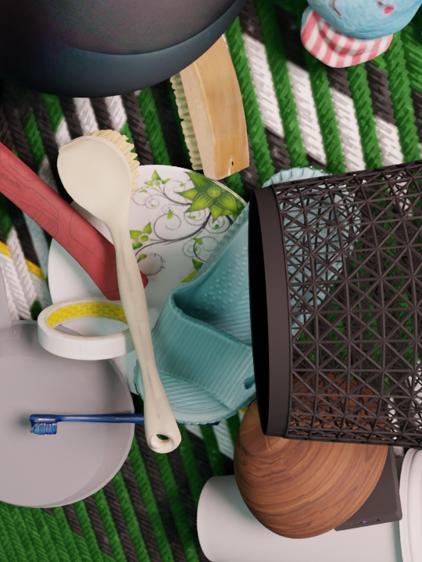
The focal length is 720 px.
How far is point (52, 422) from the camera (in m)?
0.659
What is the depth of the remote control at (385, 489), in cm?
60.7
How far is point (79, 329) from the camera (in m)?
0.618
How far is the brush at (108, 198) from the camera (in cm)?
58.0
